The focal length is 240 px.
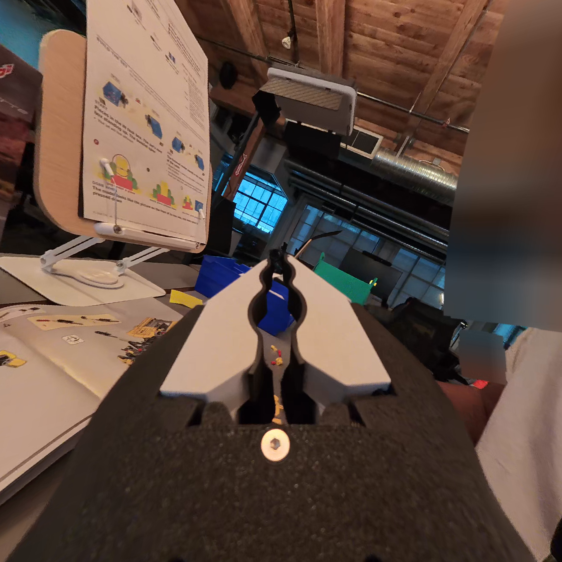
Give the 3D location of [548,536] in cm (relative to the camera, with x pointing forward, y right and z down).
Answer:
(23.2, 26.3, 25.2)

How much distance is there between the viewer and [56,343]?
253 mm

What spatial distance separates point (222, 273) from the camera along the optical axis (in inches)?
24.96

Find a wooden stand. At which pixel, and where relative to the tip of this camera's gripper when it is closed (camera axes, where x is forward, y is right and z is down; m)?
(61, 127), offset (0.118, -0.252, -0.161)

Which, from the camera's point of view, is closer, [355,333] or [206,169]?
[355,333]

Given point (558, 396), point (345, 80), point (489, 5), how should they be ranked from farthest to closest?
point (489, 5), point (345, 80), point (558, 396)

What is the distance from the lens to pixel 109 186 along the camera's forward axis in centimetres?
32.7

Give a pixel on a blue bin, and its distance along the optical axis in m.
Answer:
(222,273), 0.634 m

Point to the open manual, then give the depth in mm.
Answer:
(61, 349), 249 mm

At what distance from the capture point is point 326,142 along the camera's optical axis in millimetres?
857

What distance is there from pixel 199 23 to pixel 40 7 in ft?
6.950

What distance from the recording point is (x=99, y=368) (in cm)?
25.1

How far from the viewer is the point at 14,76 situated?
0.730 feet

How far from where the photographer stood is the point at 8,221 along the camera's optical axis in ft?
5.866

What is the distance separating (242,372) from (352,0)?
12.388 feet

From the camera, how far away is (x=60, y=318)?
0.961 ft

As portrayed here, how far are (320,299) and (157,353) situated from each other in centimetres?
6.2

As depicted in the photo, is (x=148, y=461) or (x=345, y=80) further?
(x=345, y=80)

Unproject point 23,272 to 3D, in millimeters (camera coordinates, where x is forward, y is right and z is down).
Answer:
(364, -397, -14)

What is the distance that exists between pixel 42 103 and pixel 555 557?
670 mm
